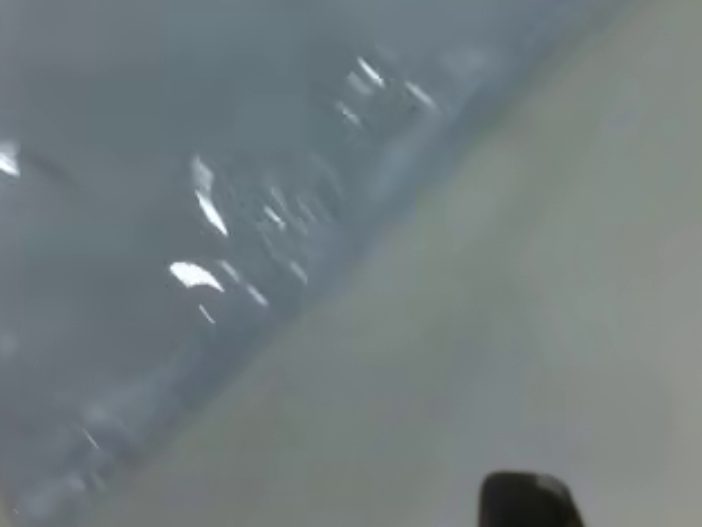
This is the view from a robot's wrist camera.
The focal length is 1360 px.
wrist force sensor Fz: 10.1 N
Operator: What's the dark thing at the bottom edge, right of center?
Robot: It looks like the tip of a black gripper finger.
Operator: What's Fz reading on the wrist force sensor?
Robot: 10.1 N
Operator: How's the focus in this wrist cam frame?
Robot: soft and blurry
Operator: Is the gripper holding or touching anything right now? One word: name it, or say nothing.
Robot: Nothing
Operator: Along the viewing direction, how far away is the bag seen at 149,28? Tell me briefly.
Robot: Its depth is about 35.4 cm.
Operator: Looking at this photo, what's the depth of pixel 113,303? Tell me briefly.
Robot: 35.3 cm or so.
